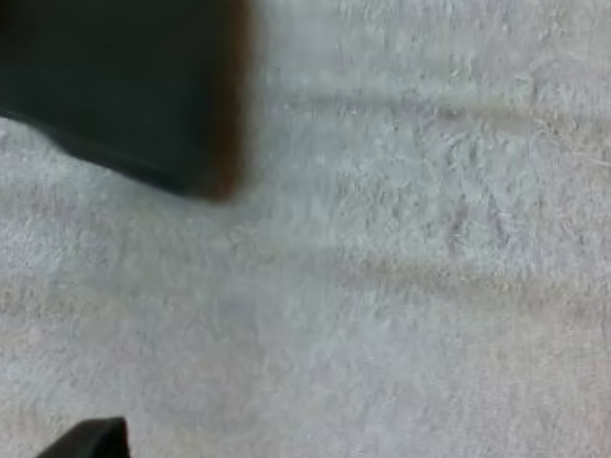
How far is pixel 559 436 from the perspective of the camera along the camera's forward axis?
0.366 meters

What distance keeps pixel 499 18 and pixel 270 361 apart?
0.178 meters

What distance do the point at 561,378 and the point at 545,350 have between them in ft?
0.040

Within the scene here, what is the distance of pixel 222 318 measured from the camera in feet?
1.416

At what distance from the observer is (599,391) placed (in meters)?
0.363

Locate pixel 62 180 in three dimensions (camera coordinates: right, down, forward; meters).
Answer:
(-0.120, -0.024, 0.480)

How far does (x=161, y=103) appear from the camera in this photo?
45.8 cm

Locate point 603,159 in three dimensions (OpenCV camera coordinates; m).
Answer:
(0.119, -0.028, 0.378)

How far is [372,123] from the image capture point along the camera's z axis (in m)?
0.420

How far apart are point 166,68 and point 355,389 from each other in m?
0.178

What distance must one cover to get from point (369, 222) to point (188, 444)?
126mm

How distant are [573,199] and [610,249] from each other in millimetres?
25

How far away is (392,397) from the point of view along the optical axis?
15.52 inches

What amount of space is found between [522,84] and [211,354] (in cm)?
17.9

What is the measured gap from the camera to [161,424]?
434 mm

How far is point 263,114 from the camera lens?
0.443 m

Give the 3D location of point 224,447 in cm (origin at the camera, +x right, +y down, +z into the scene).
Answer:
(-3.5, 9.5, 42.0)

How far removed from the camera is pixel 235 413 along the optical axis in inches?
16.56
